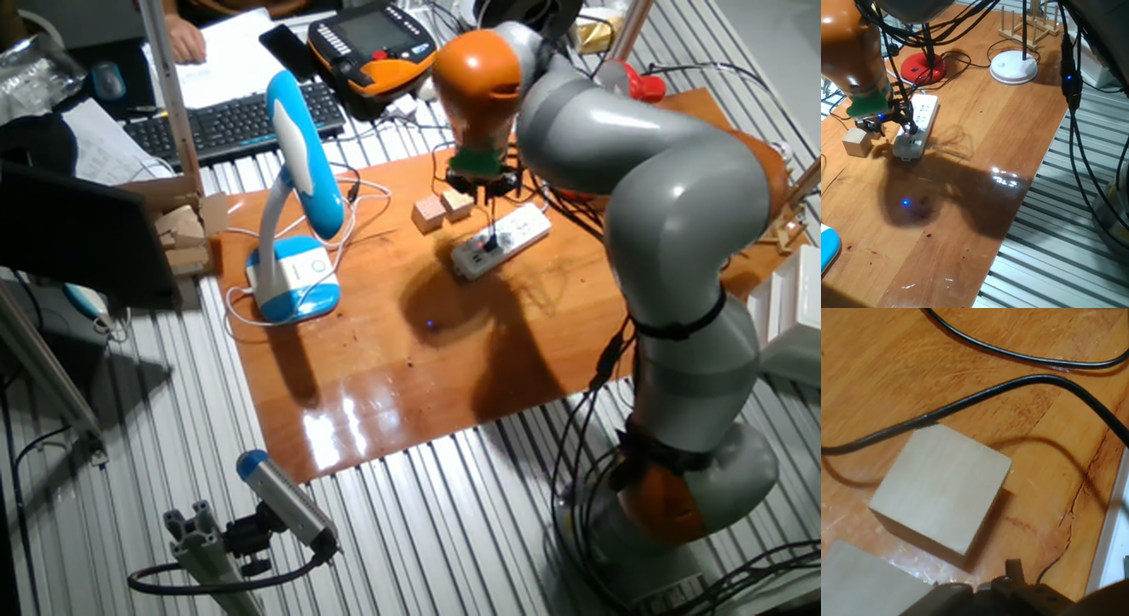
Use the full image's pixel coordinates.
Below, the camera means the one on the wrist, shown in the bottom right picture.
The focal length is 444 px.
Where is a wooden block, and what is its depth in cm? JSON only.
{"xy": [939, 487], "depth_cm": 19.9}
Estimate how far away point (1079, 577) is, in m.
0.239
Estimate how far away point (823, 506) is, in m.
0.242
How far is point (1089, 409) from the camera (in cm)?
27.5
